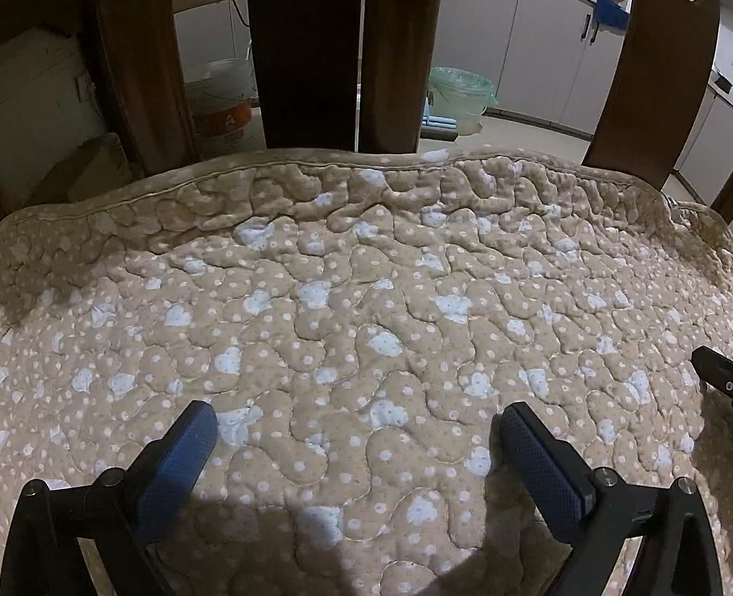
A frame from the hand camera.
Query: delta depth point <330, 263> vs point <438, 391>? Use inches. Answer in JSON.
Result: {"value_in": 1.4}
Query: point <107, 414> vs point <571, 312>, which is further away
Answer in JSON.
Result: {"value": "point <571, 312>"}
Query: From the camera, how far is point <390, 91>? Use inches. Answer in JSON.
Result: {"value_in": 5.1}
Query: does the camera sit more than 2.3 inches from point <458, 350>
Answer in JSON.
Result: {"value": true}
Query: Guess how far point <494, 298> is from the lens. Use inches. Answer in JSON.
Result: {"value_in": 5.7}
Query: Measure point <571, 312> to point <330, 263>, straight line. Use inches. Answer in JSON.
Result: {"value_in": 4.7}
